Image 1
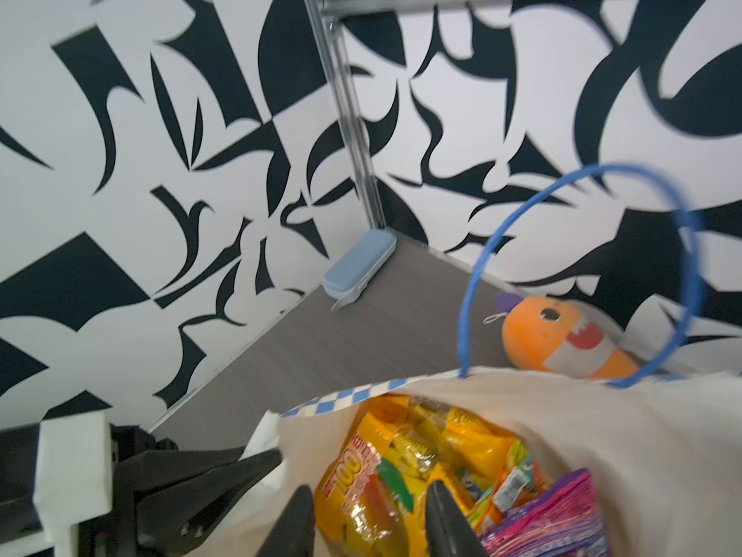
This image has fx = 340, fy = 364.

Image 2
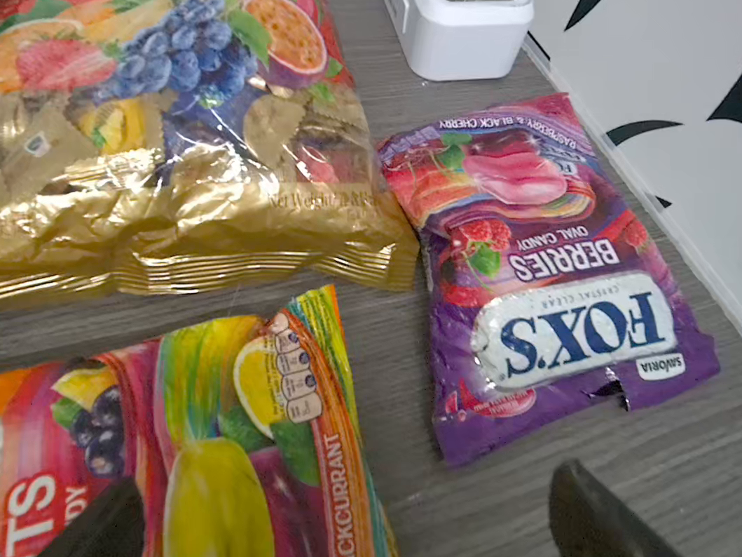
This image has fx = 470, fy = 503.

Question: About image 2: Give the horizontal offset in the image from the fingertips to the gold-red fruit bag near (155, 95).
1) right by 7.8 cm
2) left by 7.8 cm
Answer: 2)

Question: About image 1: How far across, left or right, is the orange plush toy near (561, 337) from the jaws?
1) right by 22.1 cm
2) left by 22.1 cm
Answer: 1)

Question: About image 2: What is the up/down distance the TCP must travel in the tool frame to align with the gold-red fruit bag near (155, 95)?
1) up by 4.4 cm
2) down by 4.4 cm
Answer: 1)

